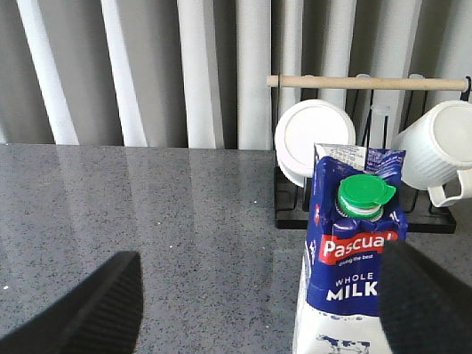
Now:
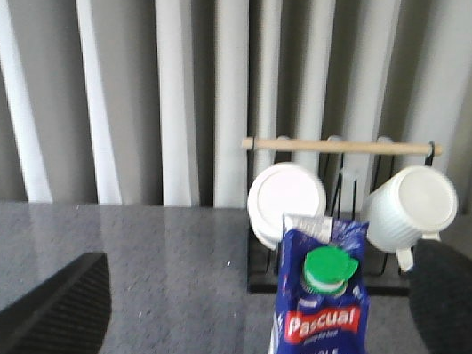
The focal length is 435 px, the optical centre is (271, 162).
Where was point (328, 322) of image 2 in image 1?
[364, 245]
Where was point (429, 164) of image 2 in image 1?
[465, 99]
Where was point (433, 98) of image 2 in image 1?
[470, 31]
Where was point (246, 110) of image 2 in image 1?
[271, 47]
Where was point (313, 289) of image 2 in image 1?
[348, 214]
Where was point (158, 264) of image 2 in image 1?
[186, 202]
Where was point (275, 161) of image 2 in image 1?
[301, 99]
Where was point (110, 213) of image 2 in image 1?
[136, 155]
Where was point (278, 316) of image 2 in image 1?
[310, 244]
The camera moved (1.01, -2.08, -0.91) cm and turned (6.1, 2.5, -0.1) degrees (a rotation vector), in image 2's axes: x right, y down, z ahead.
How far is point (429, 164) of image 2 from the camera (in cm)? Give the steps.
In image 1: (465, 99)
Lens distortion: small
Corrected for the turn = (465, 99) rotated by (-6.1, -2.5, 0.1) degrees = (441, 147)
Disparity in y = 147 − 164 = -17 px
Pixels from centre = 147 − 162 = -15 px
Depth = (focal length × move down − pixels from centre × move ahead) / disparity = (435 × (-2.08) − (-15) × (-0.91)) / (-17) = (-904.8 − 13.65) / (-17) = -918.45 / (-17) = 54.0 cm
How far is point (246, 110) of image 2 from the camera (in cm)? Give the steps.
In image 1: (271, 47)
Lens distortion: small
Corrected for the turn = (271, 47) rotated by (-6.1, -2.5, 0.1) degrees = (252, 95)
Disparity in y = 95 − 110 = -15 px
Pixels from centre = 95 − 162 = -67 px
Depth = (focal length × move down − pixels from centre × move ahead) / disparity = (435 × (-2.08) − (-67) × (-0.91)) / (-15) = (-904.8 − 60.97) / (-15) = -965.77 / (-15) = 64.4 cm
